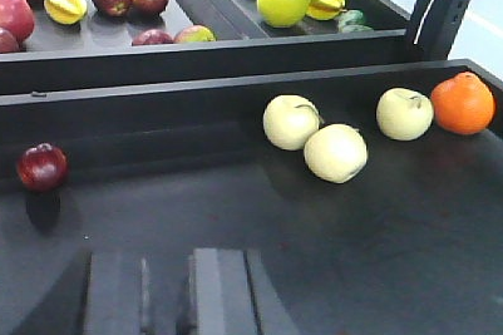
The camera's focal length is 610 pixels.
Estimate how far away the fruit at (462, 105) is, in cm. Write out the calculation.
Physical size: about 9.1 cm
Opposite edges: (450, 78), (475, 132)
Size in pixels = sqrt((475 - 450)^2 + (132 - 78)^2) = 60 px
Distance from the camera = focal length * physical size / size in pixels = 610 * 9.1 / 60 = 92.5 cm
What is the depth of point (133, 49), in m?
0.982
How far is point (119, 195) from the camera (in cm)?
80.2
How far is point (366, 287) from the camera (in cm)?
70.7
